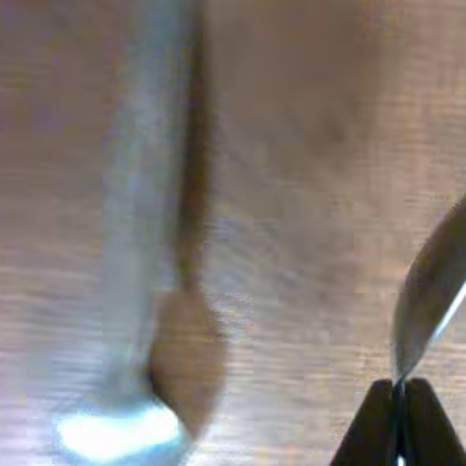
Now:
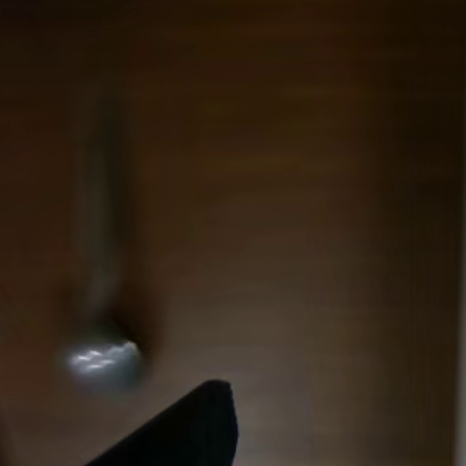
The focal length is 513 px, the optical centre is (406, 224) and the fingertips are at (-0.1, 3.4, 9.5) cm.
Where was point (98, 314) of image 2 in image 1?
[122, 359]
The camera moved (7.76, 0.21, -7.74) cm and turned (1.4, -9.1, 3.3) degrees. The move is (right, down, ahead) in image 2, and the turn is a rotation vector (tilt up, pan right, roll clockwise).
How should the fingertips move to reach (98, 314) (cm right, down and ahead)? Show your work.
In image 1: (122, 359)
Lens distortion: small
Without the rotation = (122, 359) rotated by (-1.4, 9.1, -3.3) degrees = (227, 376)
Shift in x = 227 - 98 = 129 px
Pixels from centre = 227 - 406 = -179 px
Depth = (focal length * move right - pixels from centre * move ahead) / shift = (513 * 7.76 - (-179) * (-7.74)) / 129 = (3980.88 - 1385.46) / 129 = 2595.42 / 129 = 20.1 cm
Right of the camera = (x - centre x) * depth / focal length = (98 - 406) * 20.1 / 513 = -12.1 cm
Down from the camera = (y - centre y) * depth / focal length = (314 - 224) * 20.1 / 513 = 3.5 cm
From the fingertips = (right, down, depth) - fingertips = (-12.1, 3.5, 20.1) - (-0.1, 3.4, 9.5) = (-12.0, 0.1, 10.6) cm
Is that point where the fingertips would close? no
